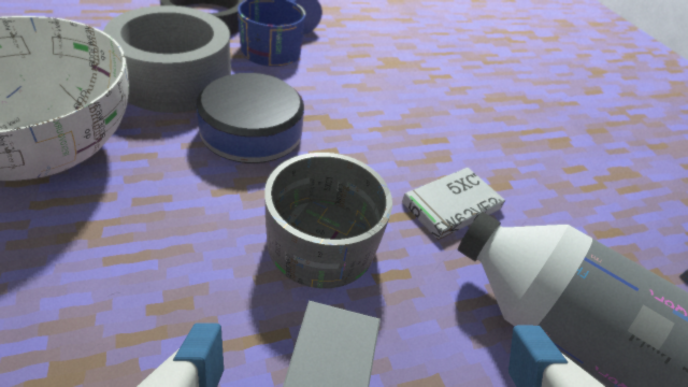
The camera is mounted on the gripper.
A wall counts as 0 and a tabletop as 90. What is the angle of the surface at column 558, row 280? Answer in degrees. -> 49 deg.
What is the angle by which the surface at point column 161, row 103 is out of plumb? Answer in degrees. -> 0 deg.
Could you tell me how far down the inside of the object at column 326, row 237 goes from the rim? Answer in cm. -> 4.3 cm.
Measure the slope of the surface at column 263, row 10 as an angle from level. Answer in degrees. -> 89 deg.
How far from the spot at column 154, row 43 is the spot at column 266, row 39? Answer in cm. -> 10.5 cm.
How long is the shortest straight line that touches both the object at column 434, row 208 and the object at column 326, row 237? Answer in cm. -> 3.8 cm.
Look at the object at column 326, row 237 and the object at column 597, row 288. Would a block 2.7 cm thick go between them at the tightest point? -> Yes.
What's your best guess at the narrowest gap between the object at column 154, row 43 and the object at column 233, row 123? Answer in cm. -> 1.1 cm.
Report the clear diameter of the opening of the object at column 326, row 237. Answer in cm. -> 7.2 cm.
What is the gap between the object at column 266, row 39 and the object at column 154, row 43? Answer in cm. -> 2.7 cm.
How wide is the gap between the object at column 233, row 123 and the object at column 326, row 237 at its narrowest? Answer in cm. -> 4.7 cm.
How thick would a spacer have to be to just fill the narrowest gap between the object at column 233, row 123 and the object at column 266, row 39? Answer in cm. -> 6.8 cm.
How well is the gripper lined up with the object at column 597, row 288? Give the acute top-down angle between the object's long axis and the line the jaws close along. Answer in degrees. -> 38 deg.
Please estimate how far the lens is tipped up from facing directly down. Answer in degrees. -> 45 deg.
